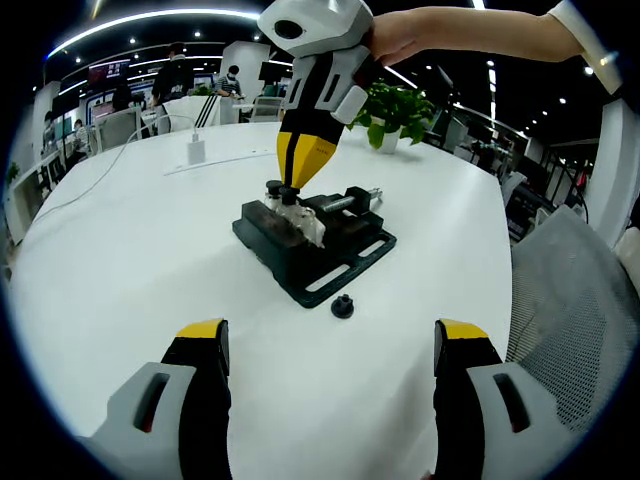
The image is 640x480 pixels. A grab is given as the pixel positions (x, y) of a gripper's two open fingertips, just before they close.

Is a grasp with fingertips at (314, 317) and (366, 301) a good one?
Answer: Yes

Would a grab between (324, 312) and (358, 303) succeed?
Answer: Yes

